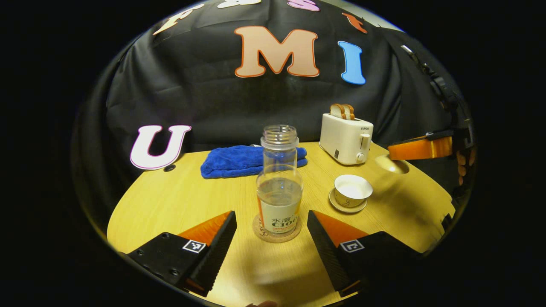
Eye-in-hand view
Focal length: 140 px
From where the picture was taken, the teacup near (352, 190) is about 25.2 cm away.
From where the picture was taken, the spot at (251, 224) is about 23.3 cm away.
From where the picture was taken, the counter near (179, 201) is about 27.3 cm away.
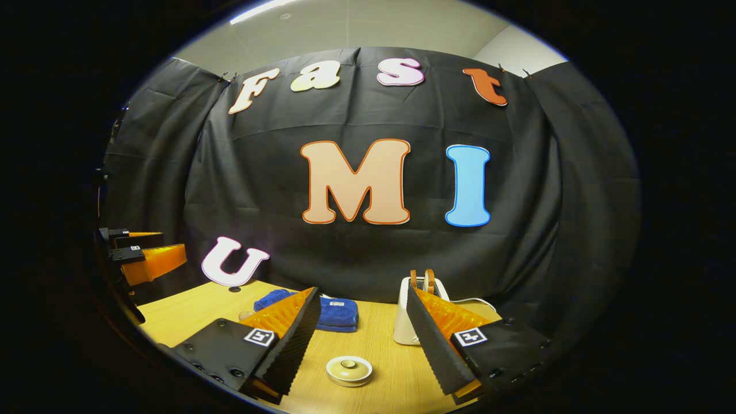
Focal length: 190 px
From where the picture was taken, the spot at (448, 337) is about 6.9 cm away.
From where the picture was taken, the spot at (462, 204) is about 56.8 cm away.
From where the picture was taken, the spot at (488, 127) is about 54.7 cm away.
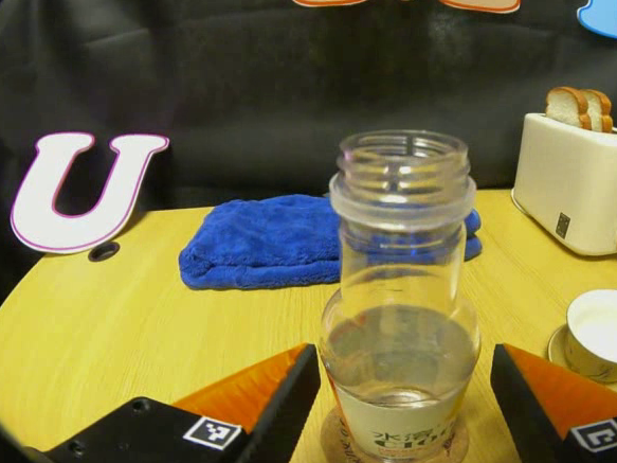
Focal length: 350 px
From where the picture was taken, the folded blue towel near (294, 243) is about 37.7 cm away.
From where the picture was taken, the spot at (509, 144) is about 48.2 cm away.
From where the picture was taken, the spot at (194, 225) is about 51.1 cm away.
